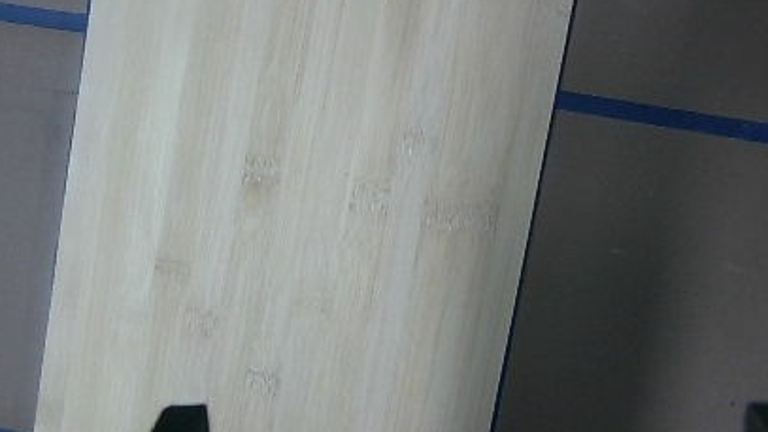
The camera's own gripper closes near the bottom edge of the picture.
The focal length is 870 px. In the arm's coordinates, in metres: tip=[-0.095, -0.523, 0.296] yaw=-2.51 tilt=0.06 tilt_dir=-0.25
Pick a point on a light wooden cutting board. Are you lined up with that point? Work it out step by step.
Light wooden cutting board: pixel (323, 66)
Where the gripper would land: (452, 185)
Gap right in the picture ≈ -0.066 m
Gap up in the picture ≈ 0.063 m
Picture right, in the arm's axes = (cos(yaw), sin(yaw)) = (cos(-2.51), sin(-2.51)) = (-0.807, -0.590)
Picture up, in the arm's axes = (-sin(yaw), cos(yaw)) = (0.590, -0.807)
Move = gap right × picture right + gap up × picture up = -0.066 × (-0.807, -0.590) + 0.063 × (0.590, -0.807) = (0.090, -0.012) m
Goal = tip + move = (-0.095, -0.523) + (0.090, -0.012) = (-0.005, -0.535) m
Length of the move = √(0.090² + (-0.012)²) = 0.091 m
Lined up (within 0.02 m)? 0.091 ≥ 0.02, so no
